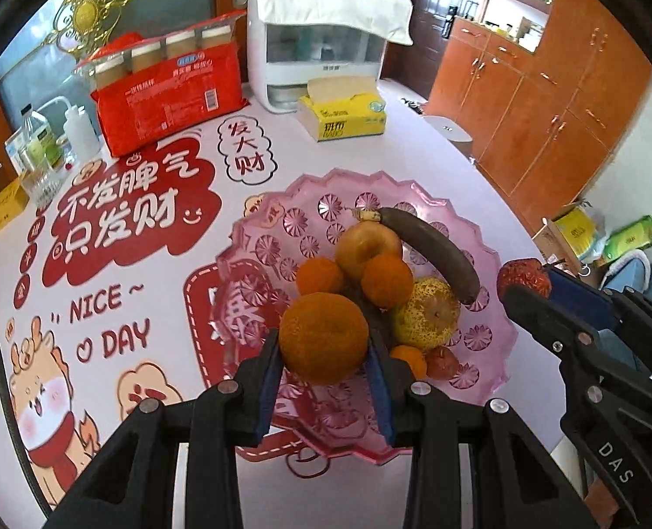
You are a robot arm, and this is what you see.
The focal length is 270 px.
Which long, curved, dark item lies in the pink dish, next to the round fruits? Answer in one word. Banana
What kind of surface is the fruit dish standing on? A white table with printed cartoons and writing
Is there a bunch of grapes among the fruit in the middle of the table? No, there are no grapes there.
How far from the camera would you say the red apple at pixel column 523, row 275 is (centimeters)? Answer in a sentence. The depth is 10.2 cm.
